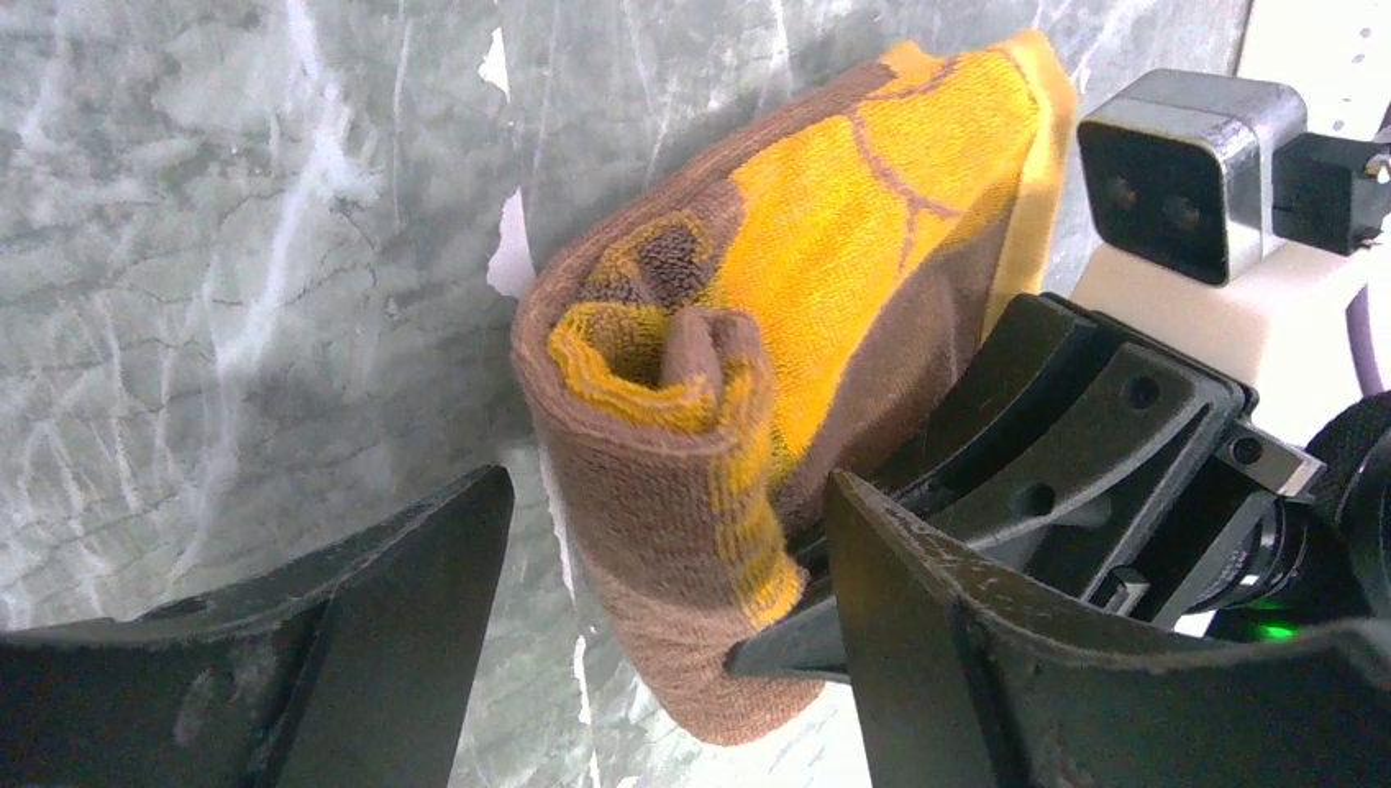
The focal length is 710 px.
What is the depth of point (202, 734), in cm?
5.8
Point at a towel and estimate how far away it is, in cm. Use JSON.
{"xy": [750, 329], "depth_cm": 14.3}
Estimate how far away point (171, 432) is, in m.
0.115
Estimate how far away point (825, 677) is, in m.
0.179
